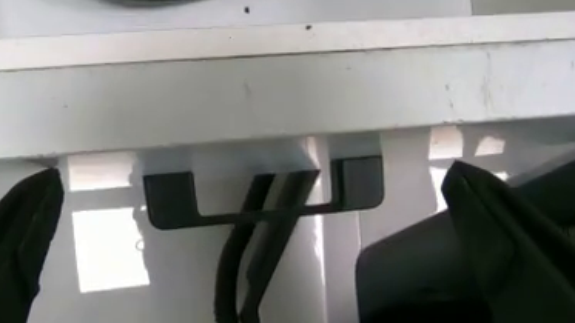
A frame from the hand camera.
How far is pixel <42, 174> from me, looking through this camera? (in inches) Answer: 4.5 in
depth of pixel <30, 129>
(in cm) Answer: 10.8 cm
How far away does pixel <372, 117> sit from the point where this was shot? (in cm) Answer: 12.3 cm
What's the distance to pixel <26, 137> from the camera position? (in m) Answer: 0.107 m
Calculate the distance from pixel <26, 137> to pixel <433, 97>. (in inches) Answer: 3.8 in
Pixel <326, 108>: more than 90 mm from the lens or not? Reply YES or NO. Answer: YES
